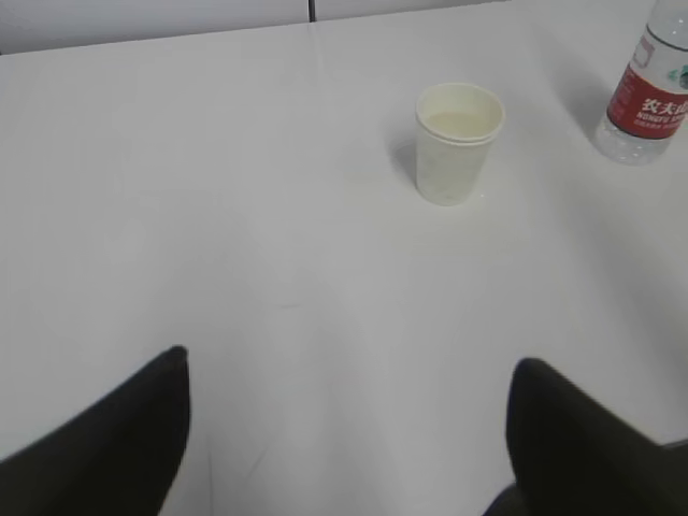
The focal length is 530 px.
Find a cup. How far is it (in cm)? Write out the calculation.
Position in the image: (459, 117)
Endpoints: (460, 84), (460, 202)
Size in the image = 202 - 84 = 118 px
Physical size ≈ 10.0 cm
Distance from the camera = focal length * physical size / size in the image = 530 * 10.0 / 118 = 44.9 cm
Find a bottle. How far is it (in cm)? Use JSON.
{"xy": [648, 106], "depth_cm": 45.0}
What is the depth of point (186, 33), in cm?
69.4
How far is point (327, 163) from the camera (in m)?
0.510
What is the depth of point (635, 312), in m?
0.399
